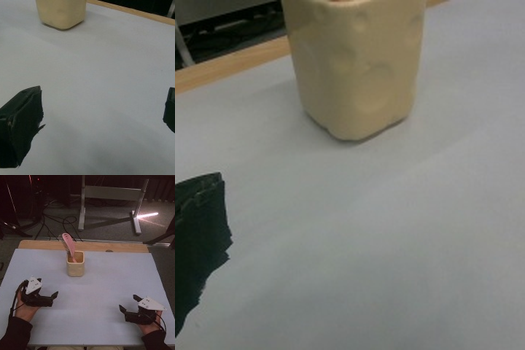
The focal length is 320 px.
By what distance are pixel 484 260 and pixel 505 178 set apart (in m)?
0.073

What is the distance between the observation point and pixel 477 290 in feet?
0.578

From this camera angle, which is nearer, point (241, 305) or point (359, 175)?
point (241, 305)

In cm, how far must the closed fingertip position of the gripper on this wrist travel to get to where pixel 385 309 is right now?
8.8

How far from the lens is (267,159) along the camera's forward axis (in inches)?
10.11

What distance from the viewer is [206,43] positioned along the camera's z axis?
5.887ft

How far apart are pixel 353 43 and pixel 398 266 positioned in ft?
0.458

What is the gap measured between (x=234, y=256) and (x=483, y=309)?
14.9 centimetres

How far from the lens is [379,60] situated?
21.6 centimetres

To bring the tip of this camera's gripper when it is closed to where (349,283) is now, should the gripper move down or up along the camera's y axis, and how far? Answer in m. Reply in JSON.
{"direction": "down", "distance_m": 0.055}

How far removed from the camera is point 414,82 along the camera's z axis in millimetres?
254

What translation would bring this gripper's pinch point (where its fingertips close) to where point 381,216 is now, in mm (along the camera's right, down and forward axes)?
(11, 20, 101)

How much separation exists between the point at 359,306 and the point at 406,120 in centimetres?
17.0

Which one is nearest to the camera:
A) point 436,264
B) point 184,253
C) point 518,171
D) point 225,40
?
point 184,253

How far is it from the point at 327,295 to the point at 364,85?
0.139 meters

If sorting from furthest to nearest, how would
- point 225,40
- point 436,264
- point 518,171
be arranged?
1. point 225,40
2. point 518,171
3. point 436,264

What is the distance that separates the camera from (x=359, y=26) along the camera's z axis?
19.2 cm

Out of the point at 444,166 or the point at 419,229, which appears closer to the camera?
the point at 419,229

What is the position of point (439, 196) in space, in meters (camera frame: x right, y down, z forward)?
(0.063, 0.015, 0.223)

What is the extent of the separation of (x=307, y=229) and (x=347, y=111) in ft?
0.298

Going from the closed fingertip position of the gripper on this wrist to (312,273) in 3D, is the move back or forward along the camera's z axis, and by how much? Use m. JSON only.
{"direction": "forward", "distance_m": 0.075}

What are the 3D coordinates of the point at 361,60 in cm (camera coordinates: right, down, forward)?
(0.7, -7.5, 20.7)

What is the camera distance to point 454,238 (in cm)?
20.0

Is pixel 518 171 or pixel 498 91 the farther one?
pixel 498 91

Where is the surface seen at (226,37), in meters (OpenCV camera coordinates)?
(-0.714, -0.799, 1.834)

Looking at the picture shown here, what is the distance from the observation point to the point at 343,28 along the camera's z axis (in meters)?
0.190

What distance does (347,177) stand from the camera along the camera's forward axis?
0.240 meters
